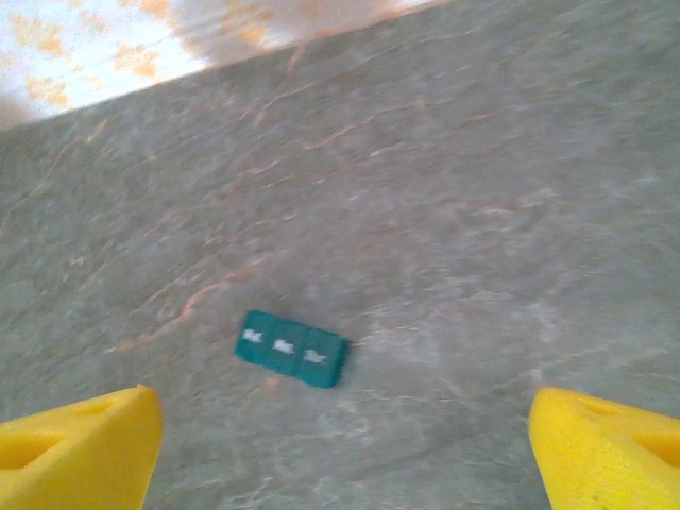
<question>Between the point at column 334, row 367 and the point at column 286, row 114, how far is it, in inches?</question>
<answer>10.1 inches</answer>
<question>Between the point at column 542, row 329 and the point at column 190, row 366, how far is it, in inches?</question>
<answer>11.3 inches</answer>
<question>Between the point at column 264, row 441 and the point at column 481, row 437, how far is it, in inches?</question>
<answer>6.4 inches</answer>
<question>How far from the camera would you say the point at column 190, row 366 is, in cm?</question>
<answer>Depth: 36.5 centimeters.</answer>
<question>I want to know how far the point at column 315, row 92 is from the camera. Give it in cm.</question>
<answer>Around 41.3 centimeters.</answer>
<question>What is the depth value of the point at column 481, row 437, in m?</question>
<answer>About 0.273 meters from the camera.</answer>
